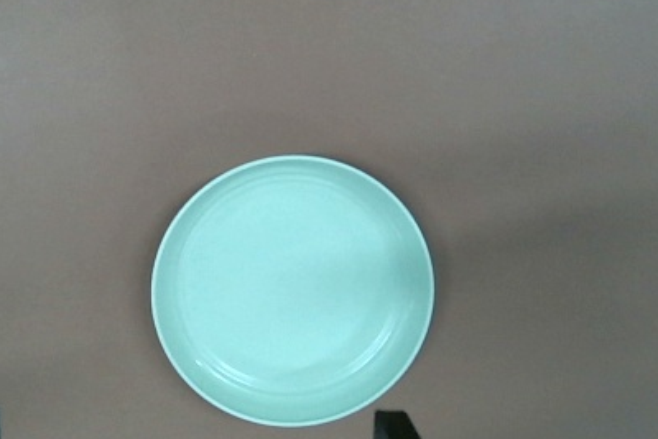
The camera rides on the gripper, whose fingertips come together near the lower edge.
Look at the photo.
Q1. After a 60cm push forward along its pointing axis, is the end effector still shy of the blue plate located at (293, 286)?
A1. No

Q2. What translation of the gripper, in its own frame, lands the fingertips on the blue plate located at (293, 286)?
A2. Right 5.7cm, then down 4.4cm, then forward 29.7cm

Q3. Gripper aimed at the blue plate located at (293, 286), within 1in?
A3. No

